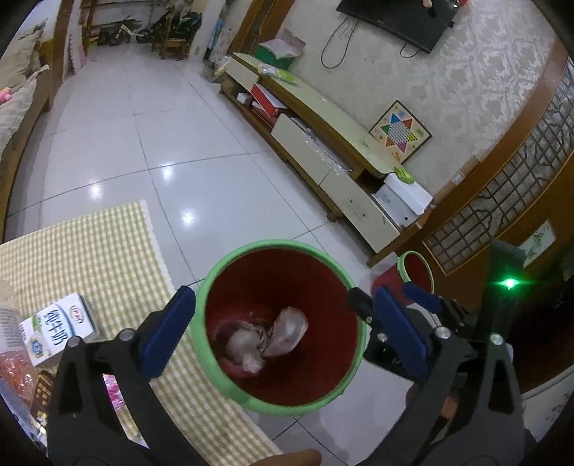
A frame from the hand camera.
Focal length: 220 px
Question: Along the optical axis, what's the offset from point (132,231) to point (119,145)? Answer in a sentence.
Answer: The gap is 0.598 m.

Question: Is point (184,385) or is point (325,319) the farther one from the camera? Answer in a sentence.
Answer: Point (325,319) lies farther out.

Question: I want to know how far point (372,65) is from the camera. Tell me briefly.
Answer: About 1.049 m.

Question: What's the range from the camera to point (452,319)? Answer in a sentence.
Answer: The camera is 0.145 m from point (452,319).

